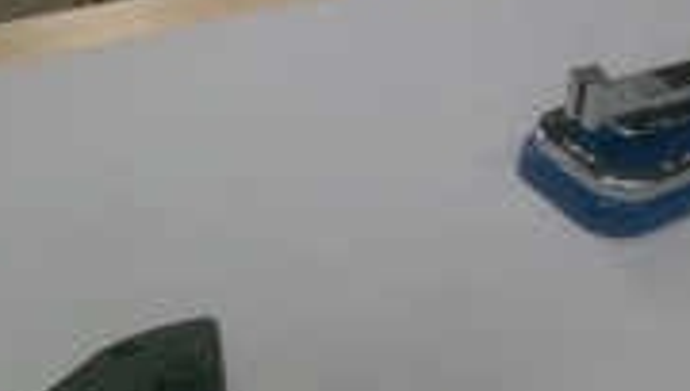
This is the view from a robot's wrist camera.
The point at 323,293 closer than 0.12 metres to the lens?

No

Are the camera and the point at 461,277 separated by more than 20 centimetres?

Yes

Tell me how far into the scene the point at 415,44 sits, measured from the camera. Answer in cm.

36.5 centimetres

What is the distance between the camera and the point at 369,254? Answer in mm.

250 millimetres

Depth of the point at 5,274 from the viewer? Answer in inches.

10.1 inches

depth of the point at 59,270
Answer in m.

0.256 metres

